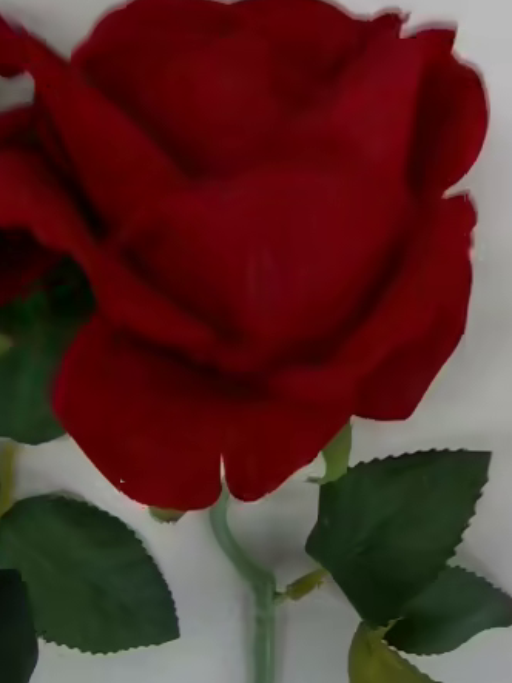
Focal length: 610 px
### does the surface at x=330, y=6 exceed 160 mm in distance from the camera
no

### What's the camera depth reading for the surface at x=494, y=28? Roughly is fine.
~129 mm

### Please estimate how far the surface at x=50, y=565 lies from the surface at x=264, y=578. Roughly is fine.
~57 mm

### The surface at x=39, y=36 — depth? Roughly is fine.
~130 mm

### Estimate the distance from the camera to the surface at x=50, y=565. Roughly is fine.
~162 mm

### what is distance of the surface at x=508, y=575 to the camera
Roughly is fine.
~174 mm

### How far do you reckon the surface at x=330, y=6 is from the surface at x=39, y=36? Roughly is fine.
~65 mm

